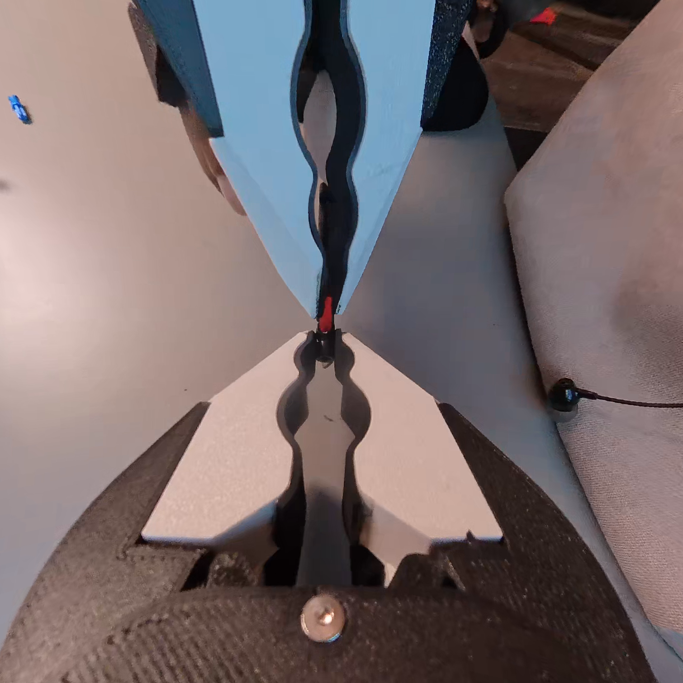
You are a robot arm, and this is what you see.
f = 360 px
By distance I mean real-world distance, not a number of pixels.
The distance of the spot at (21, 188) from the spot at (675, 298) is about 31.4cm.
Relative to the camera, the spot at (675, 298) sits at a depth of 16.0cm.
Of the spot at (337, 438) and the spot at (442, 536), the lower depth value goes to the spot at (442, 536).
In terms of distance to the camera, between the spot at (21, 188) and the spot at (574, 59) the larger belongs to the spot at (574, 59).
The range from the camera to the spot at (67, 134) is 21.3cm.
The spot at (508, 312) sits 21.9cm from the camera.
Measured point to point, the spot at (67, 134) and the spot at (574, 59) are 266.8cm apart.
